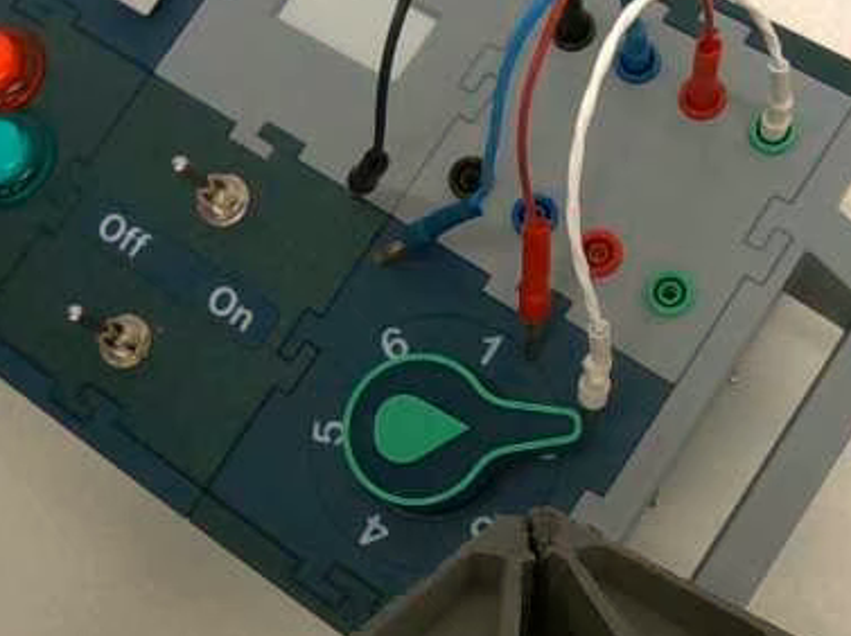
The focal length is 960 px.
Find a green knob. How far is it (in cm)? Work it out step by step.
Position in the image: (425, 431)
Edges: (429, 507), (480, 382)
Span in pixels = √((480 - 429)² + (507 - 382)²) = 135 px
Real span ≈ 3.6 cm
Depth = focal length × real span / span in pixels = 960 × 3.6 / 135 = 25.6 cm
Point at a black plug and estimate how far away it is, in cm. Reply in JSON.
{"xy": [369, 170], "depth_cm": 27.2}
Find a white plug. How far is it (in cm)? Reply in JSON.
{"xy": [597, 380], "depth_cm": 24.2}
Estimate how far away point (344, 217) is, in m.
0.294
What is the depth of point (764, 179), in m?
0.275
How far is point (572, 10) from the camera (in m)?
0.288
